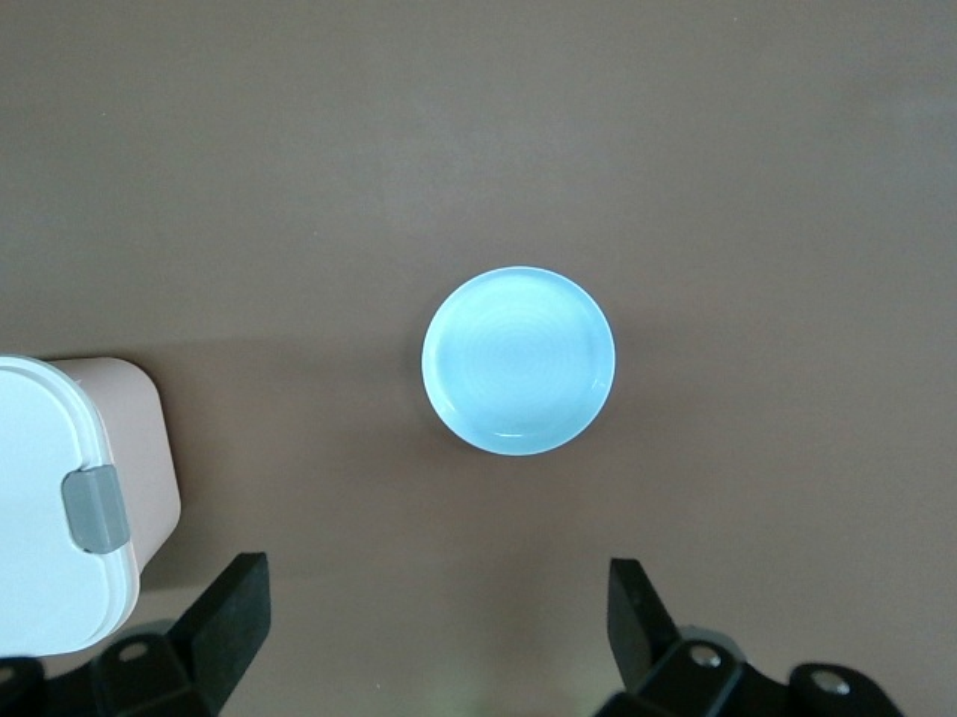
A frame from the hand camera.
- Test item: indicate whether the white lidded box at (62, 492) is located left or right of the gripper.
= left
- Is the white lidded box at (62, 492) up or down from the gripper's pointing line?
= down
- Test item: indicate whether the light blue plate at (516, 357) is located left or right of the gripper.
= right
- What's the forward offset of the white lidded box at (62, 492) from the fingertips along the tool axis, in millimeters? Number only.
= 251
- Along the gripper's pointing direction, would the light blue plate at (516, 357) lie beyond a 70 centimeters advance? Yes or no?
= no
